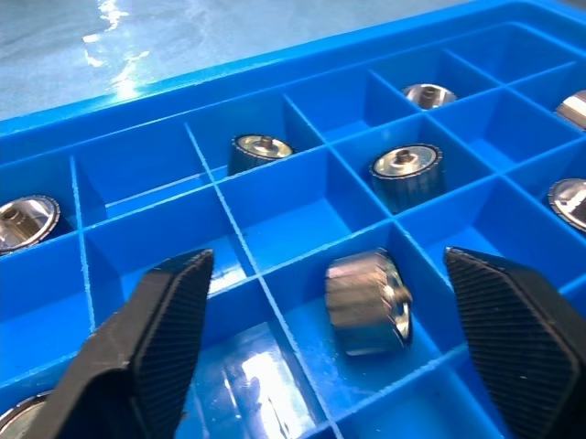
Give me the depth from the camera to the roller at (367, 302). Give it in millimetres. Approximately 124 mm.
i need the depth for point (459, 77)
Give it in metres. Roughly 0.205 m.
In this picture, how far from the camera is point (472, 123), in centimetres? About 19.1 cm.
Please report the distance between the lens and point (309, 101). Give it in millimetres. It's 195 mm away.
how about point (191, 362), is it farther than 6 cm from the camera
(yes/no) yes
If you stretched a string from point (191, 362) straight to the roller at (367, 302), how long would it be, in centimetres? Best guess: 6.6 cm.
